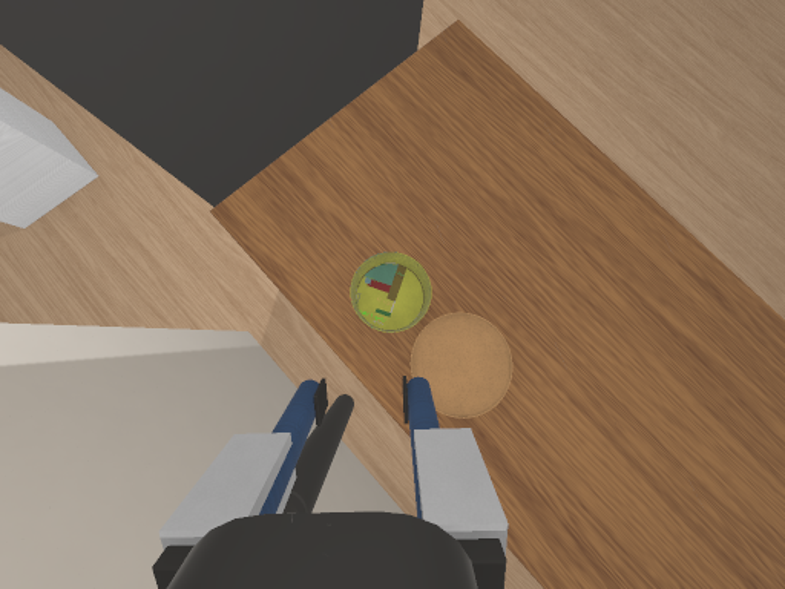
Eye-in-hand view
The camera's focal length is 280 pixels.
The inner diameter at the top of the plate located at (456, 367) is 19.1 centimetres.
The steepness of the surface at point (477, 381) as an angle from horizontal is 0°.
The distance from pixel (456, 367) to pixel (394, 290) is 19.2 centimetres.
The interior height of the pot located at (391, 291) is 6.4 centimetres.
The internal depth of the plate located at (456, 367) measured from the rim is 1.6 centimetres.
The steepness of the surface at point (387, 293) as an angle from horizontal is 0°.
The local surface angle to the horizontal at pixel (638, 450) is 0°.
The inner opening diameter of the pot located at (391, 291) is 14.2 centimetres.
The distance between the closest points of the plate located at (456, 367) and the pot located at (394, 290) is 2.1 centimetres.
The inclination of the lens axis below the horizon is 81°.
